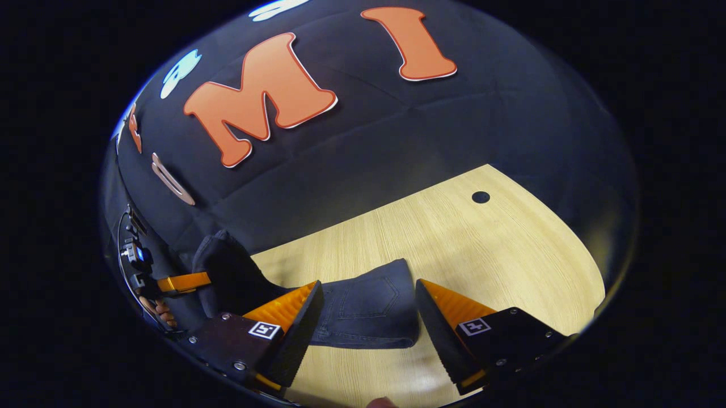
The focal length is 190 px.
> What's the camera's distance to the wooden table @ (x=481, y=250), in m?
0.309
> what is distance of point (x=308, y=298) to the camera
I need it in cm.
11.5
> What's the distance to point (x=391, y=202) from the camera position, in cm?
56.5
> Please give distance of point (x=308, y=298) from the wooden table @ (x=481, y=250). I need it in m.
0.346
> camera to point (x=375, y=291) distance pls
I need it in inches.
12.8
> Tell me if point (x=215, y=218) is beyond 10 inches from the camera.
Yes
